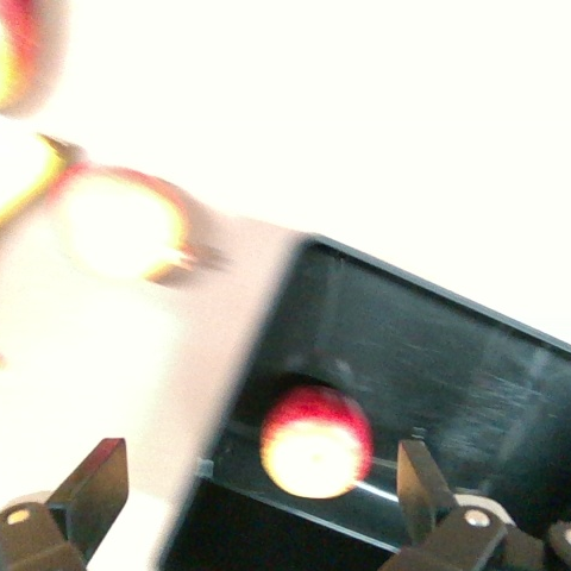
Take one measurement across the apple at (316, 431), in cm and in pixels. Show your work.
Real span ≈ 7.9 cm
Opposite edges: (316, 386), (316, 499)
Apparent span = 499 − 386 = 113 px
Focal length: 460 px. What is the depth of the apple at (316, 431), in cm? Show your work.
Depth = focal length × real span / apparent span = 460 × 7.9 / 113 = 32.2 cm
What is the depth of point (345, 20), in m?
0.31
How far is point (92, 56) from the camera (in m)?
0.32
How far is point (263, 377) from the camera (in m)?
0.36
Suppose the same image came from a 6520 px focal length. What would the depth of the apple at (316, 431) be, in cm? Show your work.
Depth = focal length × real span / apparent span = 6520 × 7.9 / 113 = 455.8 cm
